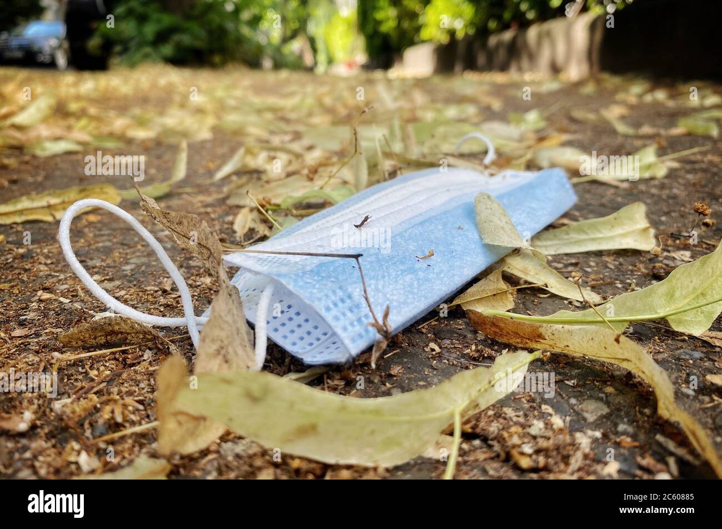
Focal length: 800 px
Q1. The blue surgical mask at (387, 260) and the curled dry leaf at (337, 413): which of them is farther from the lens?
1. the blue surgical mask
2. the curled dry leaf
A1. 1.

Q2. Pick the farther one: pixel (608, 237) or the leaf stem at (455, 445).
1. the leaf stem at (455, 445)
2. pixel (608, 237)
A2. 2.

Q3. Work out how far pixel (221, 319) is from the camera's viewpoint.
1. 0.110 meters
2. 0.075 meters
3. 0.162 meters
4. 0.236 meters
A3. 4.

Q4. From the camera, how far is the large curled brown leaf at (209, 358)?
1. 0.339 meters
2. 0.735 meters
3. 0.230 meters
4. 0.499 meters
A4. 3.

